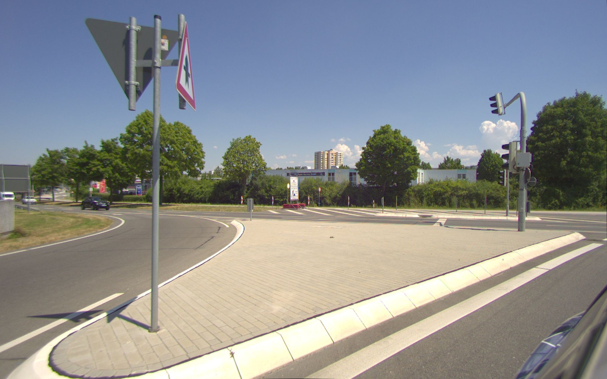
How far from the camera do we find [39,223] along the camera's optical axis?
1538 cm

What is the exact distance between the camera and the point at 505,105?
1720 centimetres

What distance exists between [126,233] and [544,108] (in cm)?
4891

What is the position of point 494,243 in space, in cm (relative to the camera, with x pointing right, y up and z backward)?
(497, -142, -799)

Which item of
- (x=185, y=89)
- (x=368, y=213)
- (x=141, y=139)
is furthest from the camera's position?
(x=141, y=139)

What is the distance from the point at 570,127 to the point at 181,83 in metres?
47.3

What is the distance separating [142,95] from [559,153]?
48138 millimetres

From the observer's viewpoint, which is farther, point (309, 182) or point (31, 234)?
point (309, 182)

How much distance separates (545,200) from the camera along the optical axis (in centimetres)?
3679

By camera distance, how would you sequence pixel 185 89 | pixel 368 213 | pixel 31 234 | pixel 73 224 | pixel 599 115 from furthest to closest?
pixel 599 115
pixel 368 213
pixel 73 224
pixel 31 234
pixel 185 89

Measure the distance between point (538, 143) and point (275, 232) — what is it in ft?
141

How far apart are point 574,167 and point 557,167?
229 cm

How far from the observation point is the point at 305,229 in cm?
1224

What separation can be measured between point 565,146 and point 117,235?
49.0 meters

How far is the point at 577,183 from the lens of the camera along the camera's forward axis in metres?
37.1

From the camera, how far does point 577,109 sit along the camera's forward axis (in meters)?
36.6

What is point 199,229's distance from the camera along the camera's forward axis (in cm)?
1400

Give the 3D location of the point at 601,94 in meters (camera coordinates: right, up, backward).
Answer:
(34.94, 10.20, -36.36)

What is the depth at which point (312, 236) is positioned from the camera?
9.93 metres

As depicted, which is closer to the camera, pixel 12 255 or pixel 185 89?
pixel 185 89

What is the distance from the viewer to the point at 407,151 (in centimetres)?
4259

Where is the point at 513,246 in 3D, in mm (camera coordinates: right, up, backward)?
(5059, -1386, -7430)
